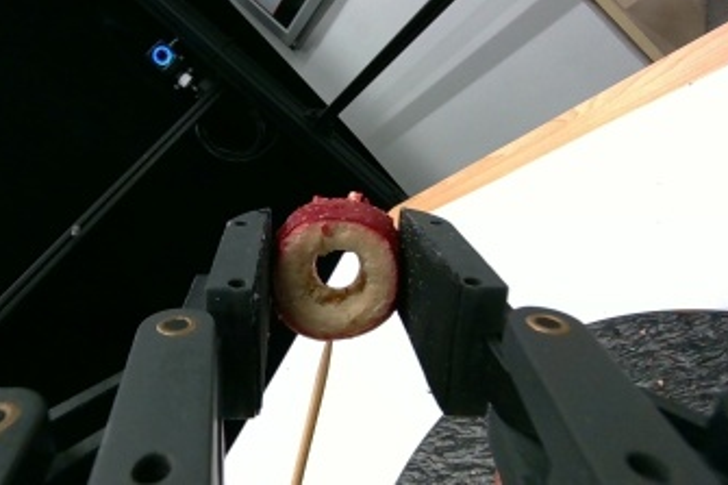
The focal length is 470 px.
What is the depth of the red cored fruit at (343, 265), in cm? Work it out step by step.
Actual size ≈ 2.4 cm
Edges: (277, 265), (396, 265)
Apparent size = 396 − 277 = 119 px
Distance from the camera = focal length × actual size ÷ apparent size = 470 × 2.4 ÷ 119 = 9.5 cm
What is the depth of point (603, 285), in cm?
23.6
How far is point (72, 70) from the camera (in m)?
1.243
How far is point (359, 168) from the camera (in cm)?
149.8
